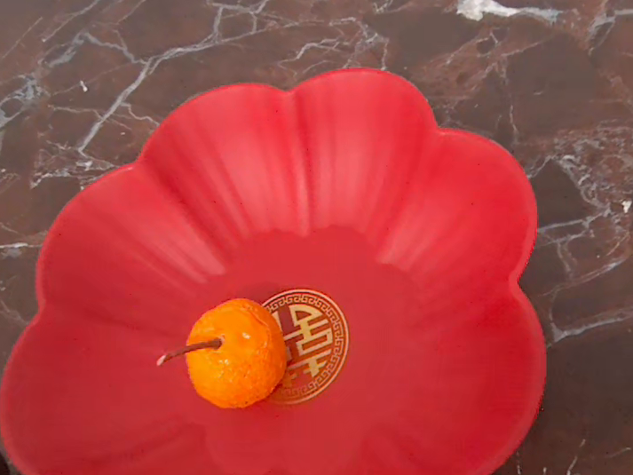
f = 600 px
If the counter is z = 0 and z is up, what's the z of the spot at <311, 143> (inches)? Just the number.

1.2

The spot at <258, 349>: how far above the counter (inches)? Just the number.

1.4

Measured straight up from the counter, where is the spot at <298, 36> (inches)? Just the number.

0.0

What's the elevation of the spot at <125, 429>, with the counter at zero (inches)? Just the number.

0.8

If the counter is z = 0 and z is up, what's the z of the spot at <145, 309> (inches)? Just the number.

0.6

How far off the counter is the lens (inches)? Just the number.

10.8

